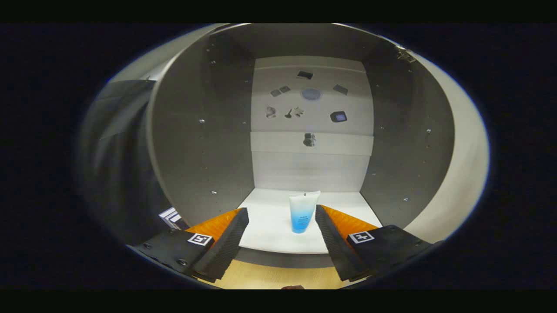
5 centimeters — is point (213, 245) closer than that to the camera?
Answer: nope
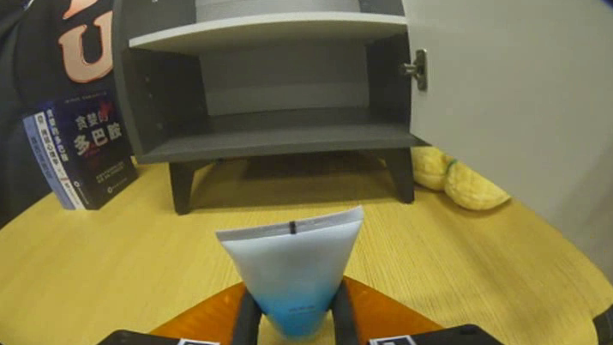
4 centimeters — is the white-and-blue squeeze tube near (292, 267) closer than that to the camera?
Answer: nope
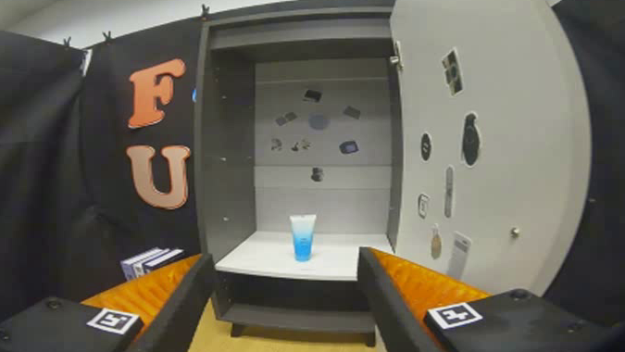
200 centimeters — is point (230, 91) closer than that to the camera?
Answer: yep
